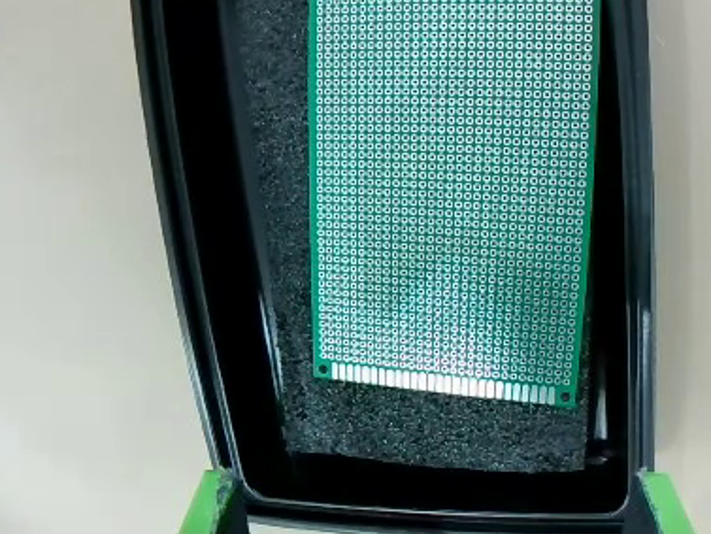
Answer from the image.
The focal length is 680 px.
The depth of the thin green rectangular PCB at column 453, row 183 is 0.185 m.
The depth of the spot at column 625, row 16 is 0.145 m.
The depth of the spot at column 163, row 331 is 0.249 m.
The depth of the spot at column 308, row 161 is 0.197 m.
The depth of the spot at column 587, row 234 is 0.176 m.
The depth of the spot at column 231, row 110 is 0.203 m.
